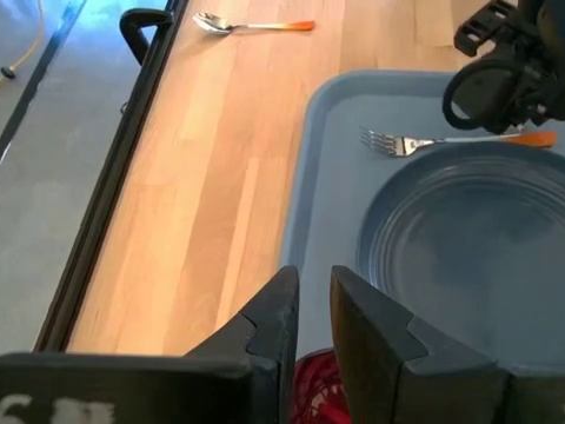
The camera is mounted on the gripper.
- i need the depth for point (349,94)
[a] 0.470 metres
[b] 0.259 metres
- [a]
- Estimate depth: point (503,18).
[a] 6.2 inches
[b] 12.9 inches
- [b]
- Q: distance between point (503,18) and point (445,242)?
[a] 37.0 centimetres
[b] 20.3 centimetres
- [b]
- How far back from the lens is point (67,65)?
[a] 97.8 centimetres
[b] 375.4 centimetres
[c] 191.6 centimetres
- [c]
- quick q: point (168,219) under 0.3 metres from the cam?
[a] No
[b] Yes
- [a]
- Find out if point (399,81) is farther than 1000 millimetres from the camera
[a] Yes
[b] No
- [b]
